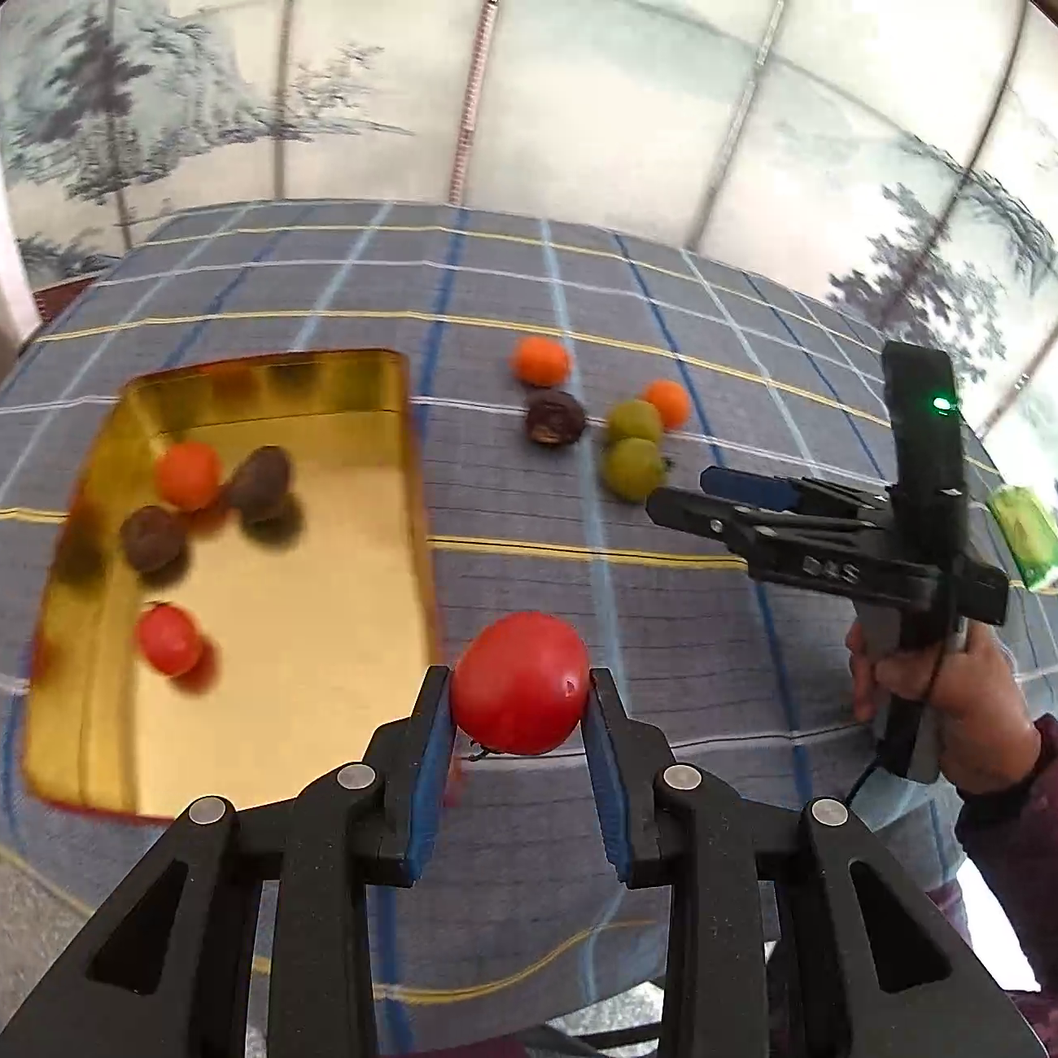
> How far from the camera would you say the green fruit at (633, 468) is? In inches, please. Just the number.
11
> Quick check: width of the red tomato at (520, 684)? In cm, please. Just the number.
3
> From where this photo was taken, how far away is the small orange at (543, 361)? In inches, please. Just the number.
13
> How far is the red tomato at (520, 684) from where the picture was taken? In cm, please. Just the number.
10
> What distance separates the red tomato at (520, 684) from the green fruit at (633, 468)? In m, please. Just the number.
0.20
